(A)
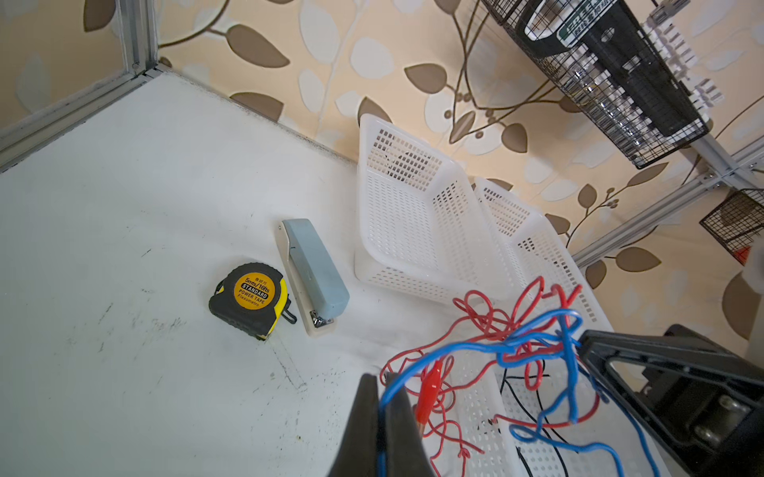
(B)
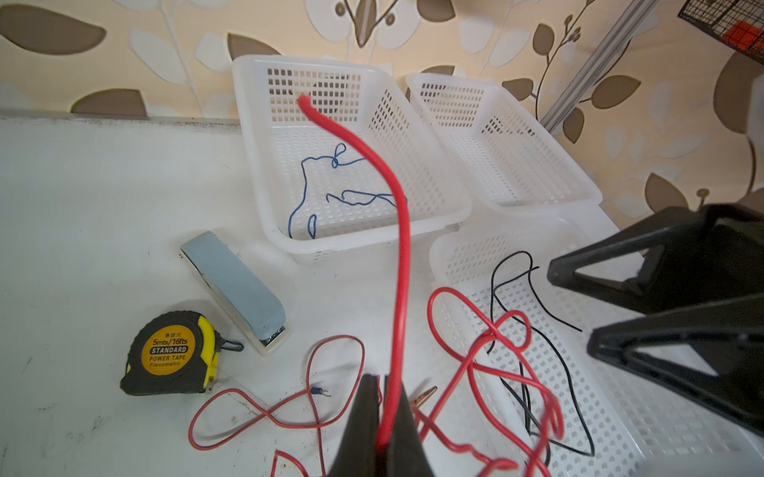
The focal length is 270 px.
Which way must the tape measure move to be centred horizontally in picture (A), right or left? right
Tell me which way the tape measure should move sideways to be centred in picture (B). right
